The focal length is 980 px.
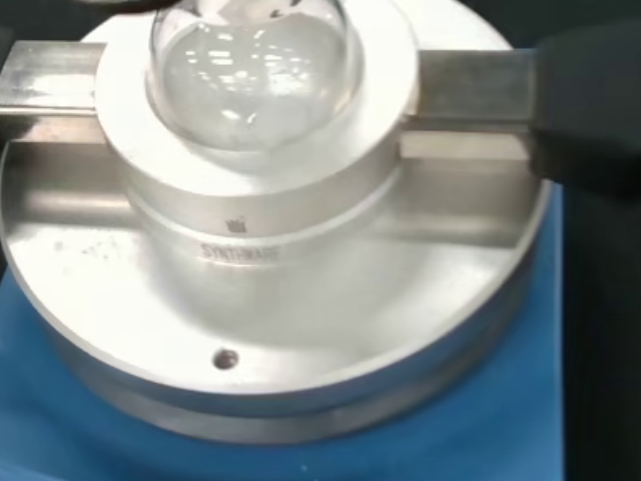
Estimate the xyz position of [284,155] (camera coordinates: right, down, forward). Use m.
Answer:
(-0.008, -0.020, 0.229)

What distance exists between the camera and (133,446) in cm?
26.5

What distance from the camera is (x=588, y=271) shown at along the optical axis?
0.335 m

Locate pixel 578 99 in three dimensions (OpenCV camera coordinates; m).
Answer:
(0.062, -0.034, 0.241)

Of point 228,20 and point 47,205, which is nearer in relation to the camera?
point 228,20

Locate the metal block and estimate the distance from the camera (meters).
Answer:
[265,217], 0.232 meters

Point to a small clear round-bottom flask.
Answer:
(249,57)

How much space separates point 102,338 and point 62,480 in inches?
1.67

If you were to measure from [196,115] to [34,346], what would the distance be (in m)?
0.098

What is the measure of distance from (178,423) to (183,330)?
0.026 meters

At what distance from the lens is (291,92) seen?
226mm

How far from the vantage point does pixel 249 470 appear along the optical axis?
261 millimetres

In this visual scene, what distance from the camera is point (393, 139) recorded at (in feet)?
0.774

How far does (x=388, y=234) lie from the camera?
25.4cm

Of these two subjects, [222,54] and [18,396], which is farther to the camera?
[18,396]

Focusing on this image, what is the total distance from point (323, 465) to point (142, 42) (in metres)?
0.120

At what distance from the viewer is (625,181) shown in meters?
0.237

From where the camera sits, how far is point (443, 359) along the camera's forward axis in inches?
10.01
